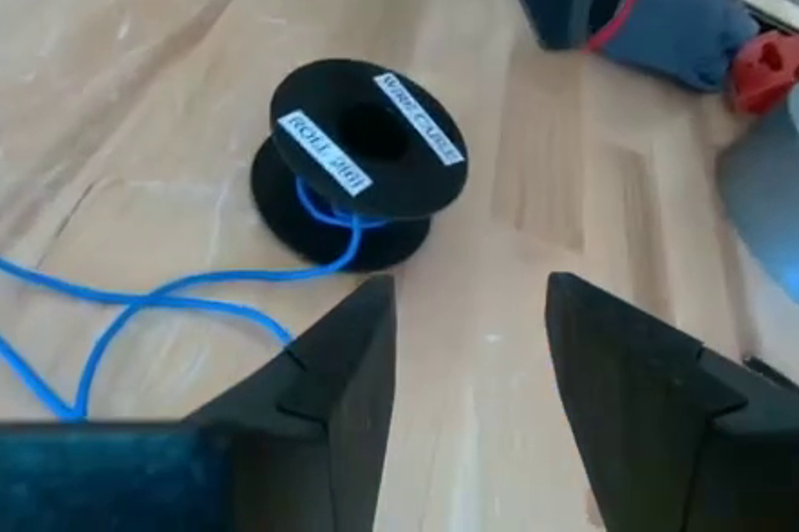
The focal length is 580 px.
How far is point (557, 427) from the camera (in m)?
0.19
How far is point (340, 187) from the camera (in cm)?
17.4
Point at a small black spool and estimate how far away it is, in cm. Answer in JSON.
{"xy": [413, 167], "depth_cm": 18.9}
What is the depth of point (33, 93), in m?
0.19
